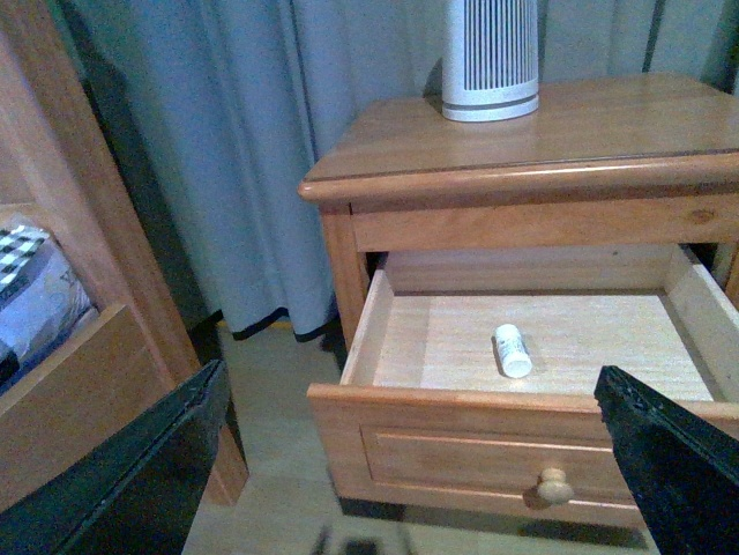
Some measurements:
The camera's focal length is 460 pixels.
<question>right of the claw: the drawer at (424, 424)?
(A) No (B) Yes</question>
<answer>B</answer>
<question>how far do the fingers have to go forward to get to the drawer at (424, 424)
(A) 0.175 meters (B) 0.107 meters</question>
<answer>A</answer>
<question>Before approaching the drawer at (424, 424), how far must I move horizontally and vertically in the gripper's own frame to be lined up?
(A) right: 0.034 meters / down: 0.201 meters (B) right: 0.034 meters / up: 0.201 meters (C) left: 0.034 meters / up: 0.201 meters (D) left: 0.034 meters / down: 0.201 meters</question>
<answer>A</answer>
